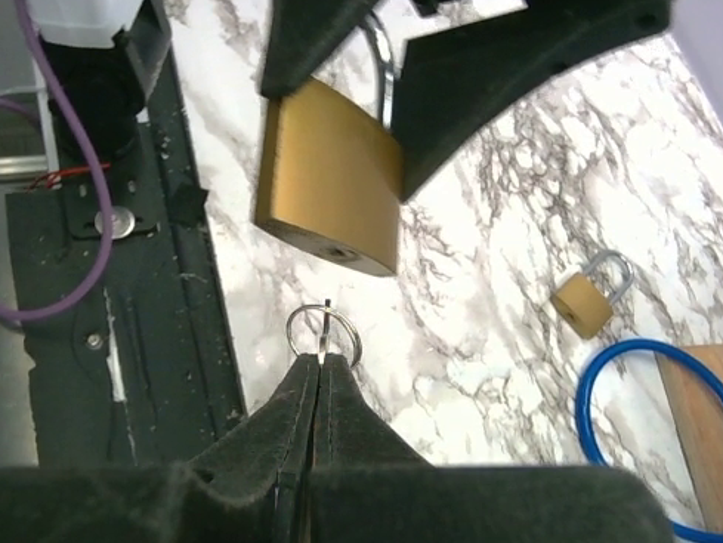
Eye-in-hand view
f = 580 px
Q: Now determine: the point at 420,3 or the point at 612,463, which is farther from the camera? Reply in plain English.
A: The point at 612,463 is further away.
Q: If you measured from the camera, would the point at 462,193 or the point at 382,463 be closer? Reply in plain English.
A: The closer one is the point at 382,463.
Q: Tell me the distance from the viewpoint to the point at 549,388. Reply in plain English.
A: Estimated at 0.555 meters.
